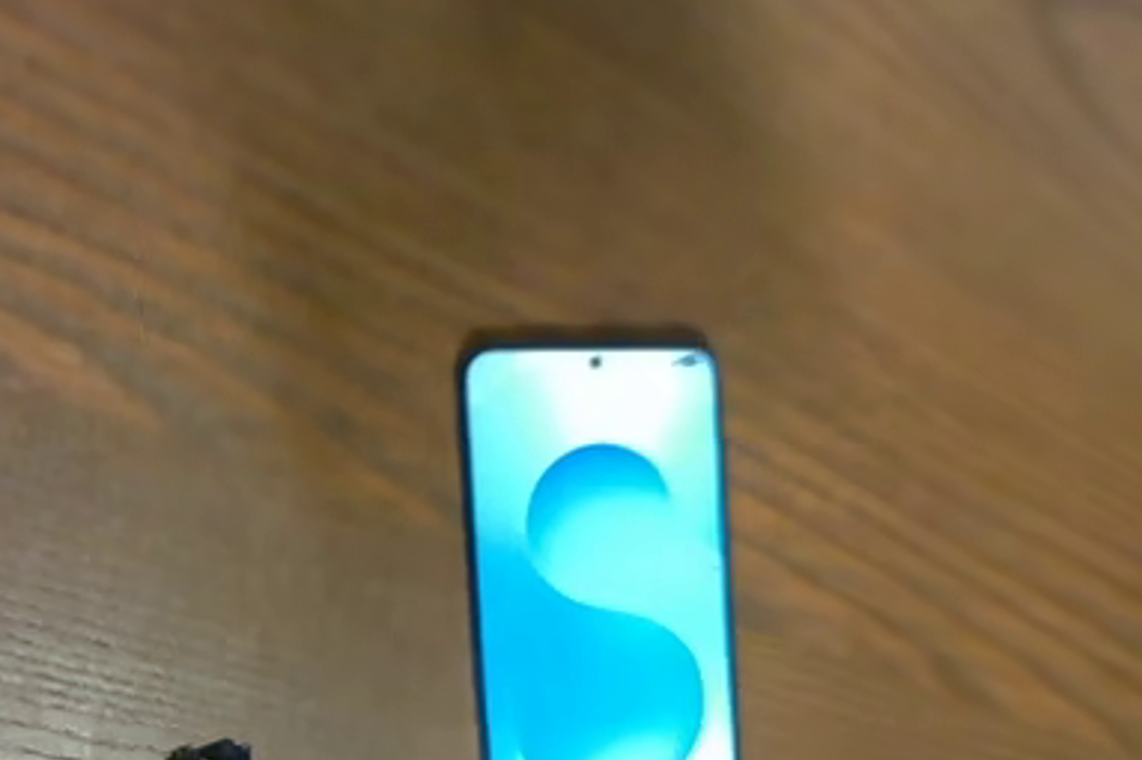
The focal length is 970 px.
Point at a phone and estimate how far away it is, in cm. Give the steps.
Pixel: (591, 418)
Edge pixels: (475, 634), (731, 618)
Apparent size = √((731 − 475)² + (634 − 618)²) = 256 px
Physical size ≈ 7.4 cm
Distance from the camera = focal length × physical size / apparent size = 970 × 7.4 / 256 = 28.0 cm
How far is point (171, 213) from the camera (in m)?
0.23
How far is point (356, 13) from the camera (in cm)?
24.8
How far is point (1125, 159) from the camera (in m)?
0.36
